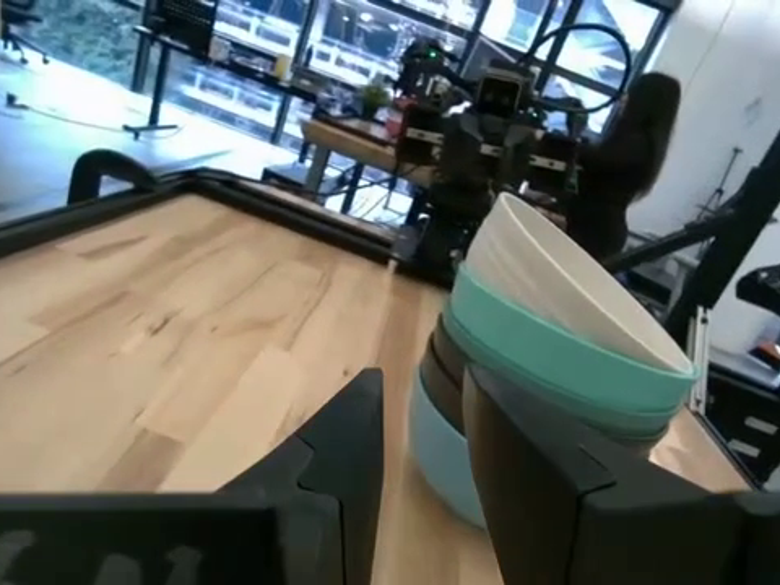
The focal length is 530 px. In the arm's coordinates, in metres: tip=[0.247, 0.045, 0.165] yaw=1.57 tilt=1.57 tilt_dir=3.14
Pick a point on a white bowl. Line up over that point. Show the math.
White bowl: pixel (561, 278)
Where the gripper would land: below the image
Error right in the image ≈ 0.085 m
Error up in the image ≈ 0.145 m
Image right, in the arm's axes = (cos(yaw), sin(yaw)) = (cos(1.57), sin(1.57)) = (0.001, 1.000)
Image up, in the arm's axes = (-sin(yaw), cos(yaw)) = (-1.000, 0.001)
Move = error right · image right + error up · image up = 0.085 · (0.001, 1.000) + 0.145 · (-1.000, 0.001) = (-0.145, 0.085) m
Goal = tip + move = (0.247, 0.045) + (-0.145, 0.085) = (0.102, 0.130) m
Distance to move = √((-0.145)² + 0.085²) = 0.168 m
Lined up before the move (within 0.02 m)? 0.168 ≥ 0.02, so no
